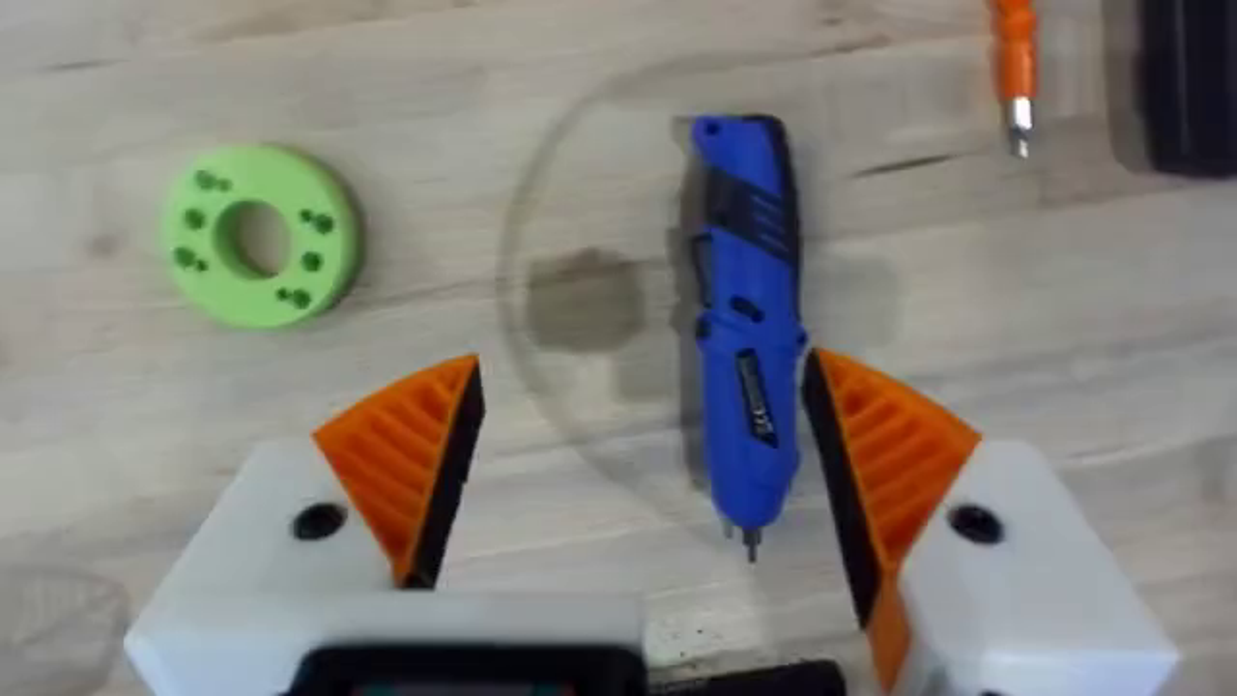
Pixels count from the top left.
- gripper aperture needed for the blue screwdriver? I need it in mm. Answer in JSON.
- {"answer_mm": 51}
- From end to end, how long is the blue screwdriver? I need it in mm. Answer in JSON.
- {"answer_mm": 212}
